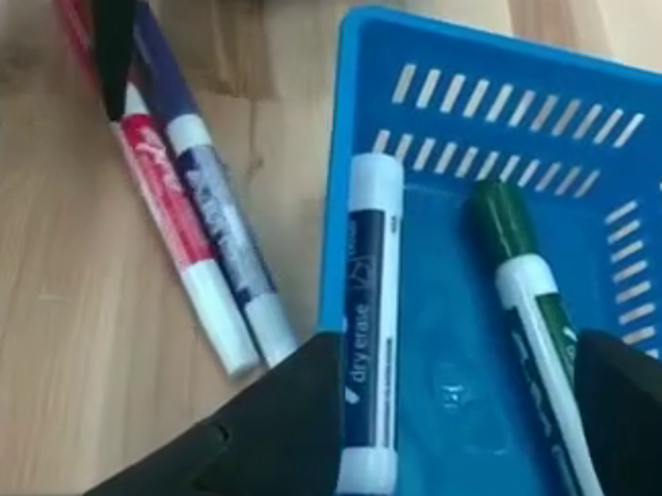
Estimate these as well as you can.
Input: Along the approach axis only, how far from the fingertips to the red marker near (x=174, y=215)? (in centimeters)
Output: 7.5
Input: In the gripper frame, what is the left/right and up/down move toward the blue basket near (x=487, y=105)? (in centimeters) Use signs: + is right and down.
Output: [1.4, -2.6]
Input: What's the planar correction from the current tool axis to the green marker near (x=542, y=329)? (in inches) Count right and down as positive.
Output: [1.2, 1.3]
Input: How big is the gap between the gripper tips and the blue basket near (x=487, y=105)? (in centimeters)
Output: 9.8
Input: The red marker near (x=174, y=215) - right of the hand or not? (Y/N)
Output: N
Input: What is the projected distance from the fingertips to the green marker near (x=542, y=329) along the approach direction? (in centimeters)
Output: 6.9
